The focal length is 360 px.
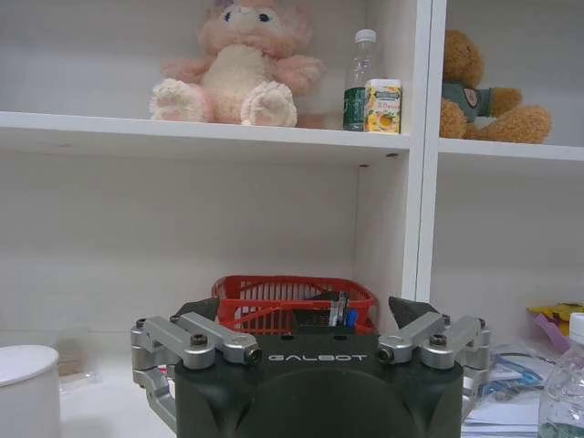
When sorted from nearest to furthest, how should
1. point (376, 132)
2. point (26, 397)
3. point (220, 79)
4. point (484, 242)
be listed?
point (26, 397), point (376, 132), point (220, 79), point (484, 242)

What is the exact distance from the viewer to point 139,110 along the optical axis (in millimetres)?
651

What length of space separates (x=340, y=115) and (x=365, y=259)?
10.06 inches

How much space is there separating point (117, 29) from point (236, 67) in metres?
0.28

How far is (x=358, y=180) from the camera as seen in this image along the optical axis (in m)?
0.68

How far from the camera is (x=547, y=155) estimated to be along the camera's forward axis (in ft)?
1.52

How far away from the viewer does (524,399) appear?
17.90 inches

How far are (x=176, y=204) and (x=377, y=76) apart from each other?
1.347 feet

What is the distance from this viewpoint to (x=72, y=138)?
0.47 meters

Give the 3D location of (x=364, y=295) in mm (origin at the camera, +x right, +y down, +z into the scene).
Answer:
(127, 121, 587)

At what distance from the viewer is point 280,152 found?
520mm

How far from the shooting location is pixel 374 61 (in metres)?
0.55

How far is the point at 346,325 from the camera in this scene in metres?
0.42

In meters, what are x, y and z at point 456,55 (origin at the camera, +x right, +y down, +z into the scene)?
(0.275, -0.271, 0.577)

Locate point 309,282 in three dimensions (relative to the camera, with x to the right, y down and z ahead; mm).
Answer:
(42, 115, 673)

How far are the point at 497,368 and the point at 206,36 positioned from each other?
0.67 metres

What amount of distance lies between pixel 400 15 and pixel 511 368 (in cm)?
53.0

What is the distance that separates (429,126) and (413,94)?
0.147ft

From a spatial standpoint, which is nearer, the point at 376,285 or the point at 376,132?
the point at 376,132

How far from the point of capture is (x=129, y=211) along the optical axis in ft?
2.15

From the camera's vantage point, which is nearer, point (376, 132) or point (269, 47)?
point (376, 132)

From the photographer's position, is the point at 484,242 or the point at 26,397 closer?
the point at 26,397

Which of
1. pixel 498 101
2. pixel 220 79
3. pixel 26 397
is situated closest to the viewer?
pixel 26 397
